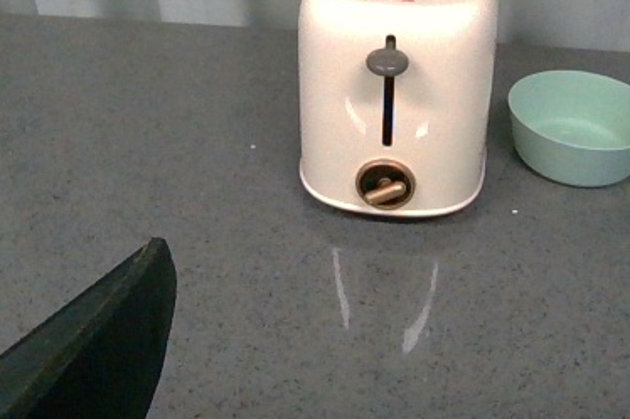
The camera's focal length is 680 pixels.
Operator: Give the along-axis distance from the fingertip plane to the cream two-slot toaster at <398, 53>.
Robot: 27.9 cm
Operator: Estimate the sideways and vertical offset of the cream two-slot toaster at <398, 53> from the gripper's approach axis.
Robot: 0.4 cm to the right, 8.8 cm down
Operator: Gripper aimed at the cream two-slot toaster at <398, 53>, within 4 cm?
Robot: No
